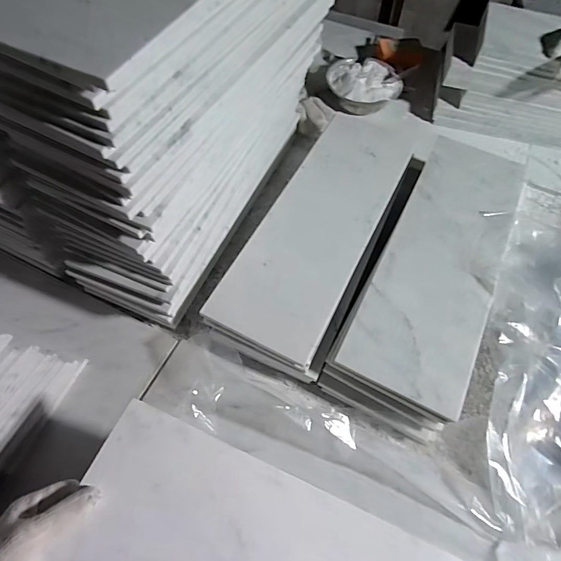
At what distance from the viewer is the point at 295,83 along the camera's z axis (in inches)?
25.81

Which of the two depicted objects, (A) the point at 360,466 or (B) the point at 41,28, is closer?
(B) the point at 41,28

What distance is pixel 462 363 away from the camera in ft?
1.613

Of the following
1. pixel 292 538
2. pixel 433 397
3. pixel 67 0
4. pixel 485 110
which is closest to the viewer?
pixel 67 0

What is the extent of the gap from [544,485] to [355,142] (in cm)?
55.9

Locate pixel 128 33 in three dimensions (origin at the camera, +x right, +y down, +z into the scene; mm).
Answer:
(-117, -190, 309)

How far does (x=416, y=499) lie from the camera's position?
1.574 feet

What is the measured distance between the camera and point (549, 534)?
1.519 feet

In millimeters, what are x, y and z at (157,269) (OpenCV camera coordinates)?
(-144, -13, 471)

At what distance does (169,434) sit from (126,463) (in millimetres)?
45

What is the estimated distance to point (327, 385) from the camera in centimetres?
53.3

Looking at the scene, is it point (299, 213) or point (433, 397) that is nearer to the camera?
point (433, 397)

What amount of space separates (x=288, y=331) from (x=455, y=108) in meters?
0.597

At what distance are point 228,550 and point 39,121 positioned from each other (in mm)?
420

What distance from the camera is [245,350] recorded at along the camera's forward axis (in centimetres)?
54.1

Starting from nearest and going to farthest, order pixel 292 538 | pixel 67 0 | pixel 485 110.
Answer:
1. pixel 67 0
2. pixel 292 538
3. pixel 485 110

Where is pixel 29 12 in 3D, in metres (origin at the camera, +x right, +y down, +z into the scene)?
(-0.201, -0.215, 0.323)

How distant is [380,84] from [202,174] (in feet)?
1.707

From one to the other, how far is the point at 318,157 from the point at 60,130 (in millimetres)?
415

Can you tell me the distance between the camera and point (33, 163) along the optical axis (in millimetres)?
410

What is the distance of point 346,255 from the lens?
58.2 centimetres

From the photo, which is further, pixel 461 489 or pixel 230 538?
pixel 461 489

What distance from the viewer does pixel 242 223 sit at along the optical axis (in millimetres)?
696
